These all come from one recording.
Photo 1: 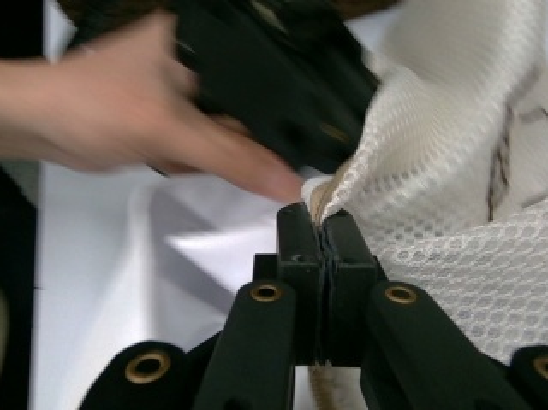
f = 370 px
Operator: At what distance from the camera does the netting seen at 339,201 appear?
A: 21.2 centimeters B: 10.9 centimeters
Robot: B: 10.9 centimeters
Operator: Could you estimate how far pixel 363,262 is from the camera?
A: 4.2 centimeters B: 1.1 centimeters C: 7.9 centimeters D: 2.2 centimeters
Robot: C: 7.9 centimeters
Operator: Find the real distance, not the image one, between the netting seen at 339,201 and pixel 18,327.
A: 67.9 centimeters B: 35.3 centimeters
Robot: B: 35.3 centimeters
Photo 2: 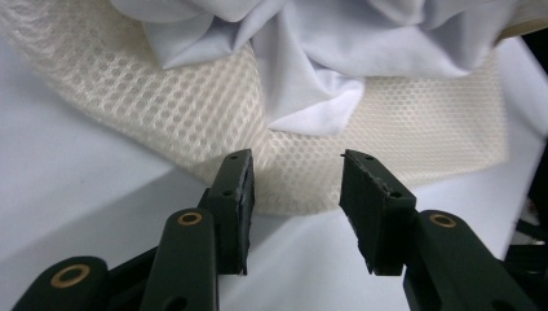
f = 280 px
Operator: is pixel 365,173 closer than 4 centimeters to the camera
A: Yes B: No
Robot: B: No
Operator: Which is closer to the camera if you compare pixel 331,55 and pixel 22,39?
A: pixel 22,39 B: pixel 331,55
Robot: A: pixel 22,39
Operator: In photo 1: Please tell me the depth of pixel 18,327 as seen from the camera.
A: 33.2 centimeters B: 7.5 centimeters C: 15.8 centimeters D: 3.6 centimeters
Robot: A: 33.2 centimeters
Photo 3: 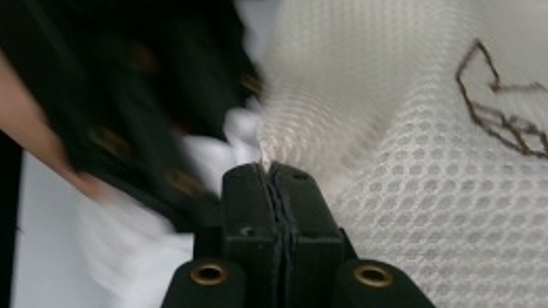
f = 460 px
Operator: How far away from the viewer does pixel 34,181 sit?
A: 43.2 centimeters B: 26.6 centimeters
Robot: B: 26.6 centimeters
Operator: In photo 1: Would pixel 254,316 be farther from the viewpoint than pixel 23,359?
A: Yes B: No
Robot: B: No
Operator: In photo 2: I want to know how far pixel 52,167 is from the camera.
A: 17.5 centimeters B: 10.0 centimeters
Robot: B: 10.0 centimeters
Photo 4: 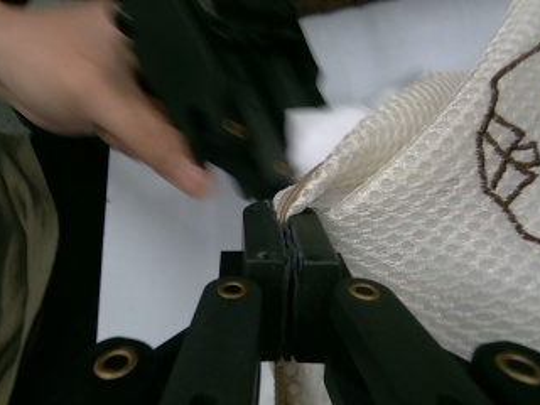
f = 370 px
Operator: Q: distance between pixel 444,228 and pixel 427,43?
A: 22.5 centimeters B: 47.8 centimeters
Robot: A: 22.5 centimeters
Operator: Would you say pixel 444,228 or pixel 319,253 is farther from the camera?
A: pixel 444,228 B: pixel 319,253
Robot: A: pixel 444,228
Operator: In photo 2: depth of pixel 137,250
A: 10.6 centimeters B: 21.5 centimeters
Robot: A: 10.6 centimeters
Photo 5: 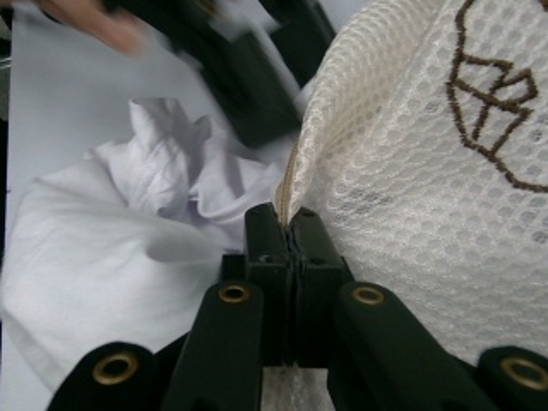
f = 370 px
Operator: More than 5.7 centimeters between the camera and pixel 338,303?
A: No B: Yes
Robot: B: Yes
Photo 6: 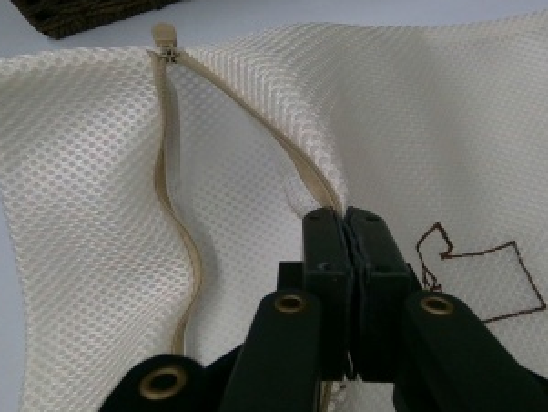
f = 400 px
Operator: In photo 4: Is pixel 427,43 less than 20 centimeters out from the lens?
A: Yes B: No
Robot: B: No
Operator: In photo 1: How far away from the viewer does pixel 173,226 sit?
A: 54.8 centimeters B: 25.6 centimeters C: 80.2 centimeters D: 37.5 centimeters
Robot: B: 25.6 centimeters
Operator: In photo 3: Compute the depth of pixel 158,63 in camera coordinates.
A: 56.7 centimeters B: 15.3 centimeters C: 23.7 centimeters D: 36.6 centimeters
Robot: B: 15.3 centimeters
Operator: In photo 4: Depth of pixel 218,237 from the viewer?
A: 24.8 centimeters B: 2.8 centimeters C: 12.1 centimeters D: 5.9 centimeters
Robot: A: 24.8 centimeters
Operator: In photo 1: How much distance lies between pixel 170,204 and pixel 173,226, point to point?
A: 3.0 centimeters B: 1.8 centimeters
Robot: B: 1.8 centimeters
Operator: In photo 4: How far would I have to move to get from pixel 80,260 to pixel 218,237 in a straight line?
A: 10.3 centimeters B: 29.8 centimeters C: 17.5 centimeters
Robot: C: 17.5 centimeters
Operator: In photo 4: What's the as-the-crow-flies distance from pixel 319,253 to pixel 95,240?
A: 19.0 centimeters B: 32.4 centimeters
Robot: B: 32.4 centimeters
